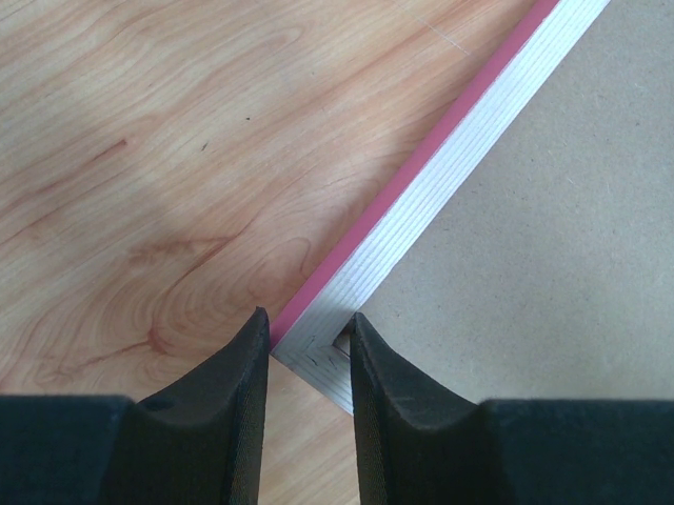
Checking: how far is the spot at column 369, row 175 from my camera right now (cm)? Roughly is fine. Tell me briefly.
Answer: 16 cm, roughly.
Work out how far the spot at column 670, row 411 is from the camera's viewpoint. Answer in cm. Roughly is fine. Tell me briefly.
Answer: The depth is 4 cm.
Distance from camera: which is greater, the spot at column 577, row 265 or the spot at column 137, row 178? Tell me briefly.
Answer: My answer is the spot at column 577, row 265.
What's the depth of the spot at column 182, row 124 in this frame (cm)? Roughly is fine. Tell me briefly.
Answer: Approximately 14 cm.
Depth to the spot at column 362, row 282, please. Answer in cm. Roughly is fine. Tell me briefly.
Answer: Close to 15 cm.
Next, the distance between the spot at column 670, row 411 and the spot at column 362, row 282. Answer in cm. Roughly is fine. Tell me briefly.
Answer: approx 12 cm
